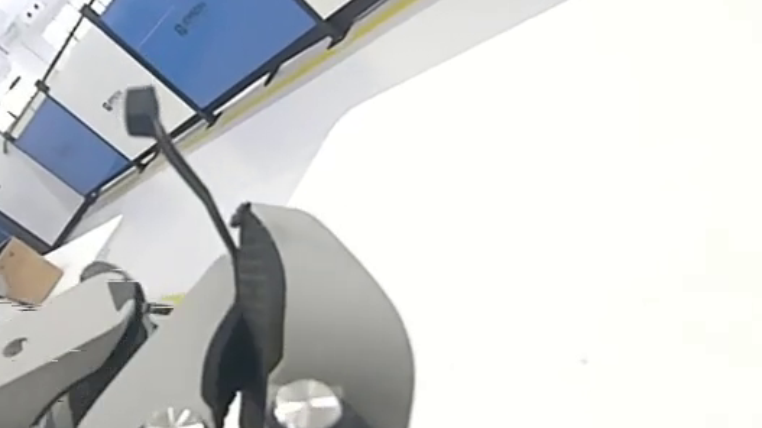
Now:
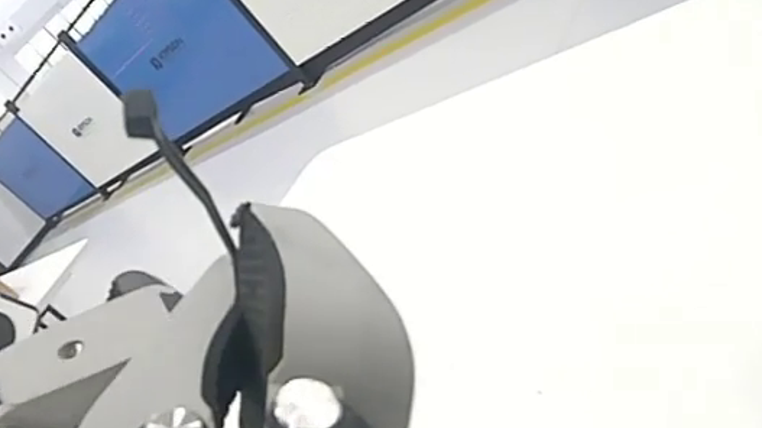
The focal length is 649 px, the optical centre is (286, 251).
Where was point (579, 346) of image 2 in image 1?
[612, 299]
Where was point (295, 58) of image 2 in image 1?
[322, 12]
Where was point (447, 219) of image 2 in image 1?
[473, 171]
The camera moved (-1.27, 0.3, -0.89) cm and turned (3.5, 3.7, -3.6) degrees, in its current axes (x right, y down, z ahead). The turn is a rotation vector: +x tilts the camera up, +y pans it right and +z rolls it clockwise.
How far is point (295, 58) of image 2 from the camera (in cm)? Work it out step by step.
In image 1: (322, 12)
Lens distortion: small
Corrected for the turn = (322, 12) rotated by (-3.5, -3.7, 3.6) degrees = (293, 58)
Parallax in x = 293 - 295 = -2 px, too small to triangulate
Depth by eye: about 324.8 cm
